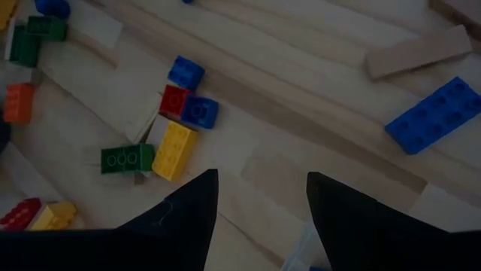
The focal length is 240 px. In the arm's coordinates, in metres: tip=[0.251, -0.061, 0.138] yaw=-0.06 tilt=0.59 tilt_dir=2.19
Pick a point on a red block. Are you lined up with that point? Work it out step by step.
Red block: at (174, 97)
Where the gripper would land: (309, 167)
Offset right in the image ≈ -0.148 m
Offset up in the image ≈ 0.080 m
Image right, in the arm's axes = (cos(yaw), sin(yaw)) = (cos(-0.06), sin(-0.06)) = (0.998, -0.060)
Image up, in the arm's axes = (-sin(yaw), cos(yaw)) = (0.060, 0.998)
Move = offset right × image right + offset up × image up = -0.148 × (0.998, -0.060) + 0.080 × (0.060, 0.998) = (-0.143, 0.089) m
Goal = tip + move = (0.251, -0.061) + (-0.143, 0.089) = (0.108, 0.028) m
Distance to move = √((-0.143)² + 0.089²) = 0.168 m
Lined up (within 0.02 m)? 0.168 ≥ 0.02, so no
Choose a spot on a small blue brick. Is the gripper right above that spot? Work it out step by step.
Small blue brick: at (449, 108)
Where the gripper would land: (309, 167)
Offset right in the image ≈ 0.113 m
Offset up in the image ≈ 0.050 m
Image right, in the arm's axes = (cos(yaw), sin(yaw)) = (cos(-0.06), sin(-0.06)) = (0.998, -0.060)
Image up, in the arm's axes = (-sin(yaw), cos(yaw)) = (0.060, 0.998)
Move = offset right × image right + offset up × image up = 0.113 × (0.998, -0.060) + 0.050 × (0.060, 0.998) = (0.116, 0.043) m
Goal = tip + move = (0.251, -0.061) + (0.116, 0.043) = (0.367, -0.018) m
Distance to move = √(0.116² + 0.043²) = 0.124 m
Lined up (within 0.02 m)? 0.124 ≥ 0.02, so no
